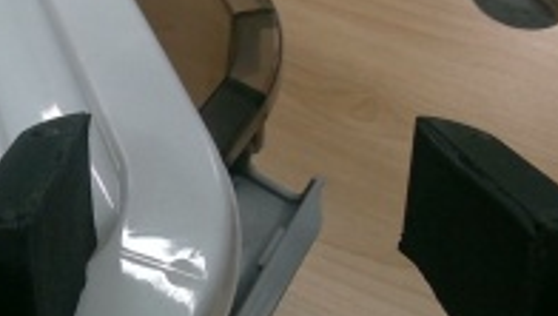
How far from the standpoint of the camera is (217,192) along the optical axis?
10.0cm

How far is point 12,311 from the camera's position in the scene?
6.5cm

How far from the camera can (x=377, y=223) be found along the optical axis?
26.1 cm

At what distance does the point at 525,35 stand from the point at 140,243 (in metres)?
0.27

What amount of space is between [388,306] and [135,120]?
0.536 feet

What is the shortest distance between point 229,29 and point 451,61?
191 mm

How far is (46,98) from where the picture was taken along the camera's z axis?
115 mm

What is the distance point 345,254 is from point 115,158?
164mm

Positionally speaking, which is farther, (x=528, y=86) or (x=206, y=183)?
(x=528, y=86)

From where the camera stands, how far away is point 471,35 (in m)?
0.32

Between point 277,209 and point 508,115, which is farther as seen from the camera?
point 508,115

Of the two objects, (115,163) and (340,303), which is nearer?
(115,163)

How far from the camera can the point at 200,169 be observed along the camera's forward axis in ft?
0.33

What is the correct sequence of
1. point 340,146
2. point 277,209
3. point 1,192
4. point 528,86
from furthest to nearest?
point 528,86 > point 340,146 > point 277,209 > point 1,192

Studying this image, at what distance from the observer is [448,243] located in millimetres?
88

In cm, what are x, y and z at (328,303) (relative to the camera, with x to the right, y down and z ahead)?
(1.8, 5.5, 24.2)

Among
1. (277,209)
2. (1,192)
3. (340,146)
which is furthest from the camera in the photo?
(340,146)

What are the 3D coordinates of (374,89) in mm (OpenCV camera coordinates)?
(43, -32, 296)

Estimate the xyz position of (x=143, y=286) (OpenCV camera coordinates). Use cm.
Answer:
(-2.0, 1.9, 9.1)

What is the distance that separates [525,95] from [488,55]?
1.05 inches

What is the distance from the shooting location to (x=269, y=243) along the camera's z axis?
0.466 ft

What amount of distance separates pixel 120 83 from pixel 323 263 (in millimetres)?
154

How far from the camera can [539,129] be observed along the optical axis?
0.948 feet
